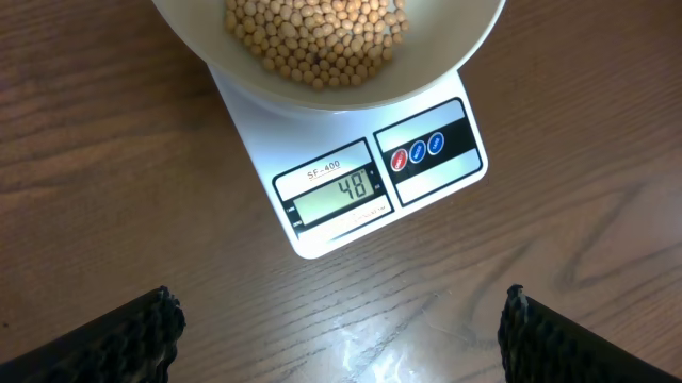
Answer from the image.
What is the two-direction offset between the gripper axis and the bowl at 442,73?
Right 4.4 centimetres; up 5.2 centimetres
how much do we shift the wrist sideways to center the fingers on the scale at 352,213
Right 0.6 centimetres
